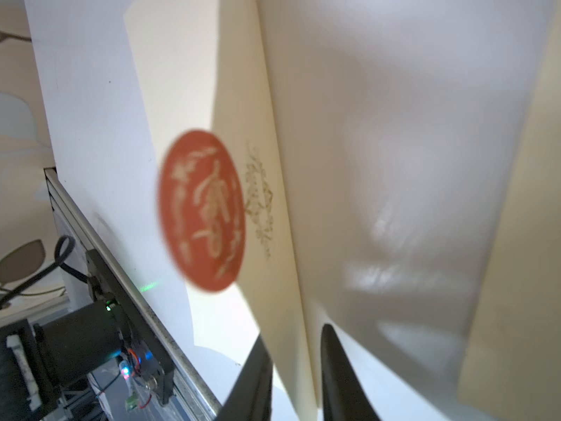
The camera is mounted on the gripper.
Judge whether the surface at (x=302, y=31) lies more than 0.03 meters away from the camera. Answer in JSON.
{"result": true}
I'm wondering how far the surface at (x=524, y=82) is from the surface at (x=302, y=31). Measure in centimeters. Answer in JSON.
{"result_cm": 6.4}
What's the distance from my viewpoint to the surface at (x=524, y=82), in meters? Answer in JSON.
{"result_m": 0.050}
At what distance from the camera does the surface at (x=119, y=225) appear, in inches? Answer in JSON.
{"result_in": 10.2}
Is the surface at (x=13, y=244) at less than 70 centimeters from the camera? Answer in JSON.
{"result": true}
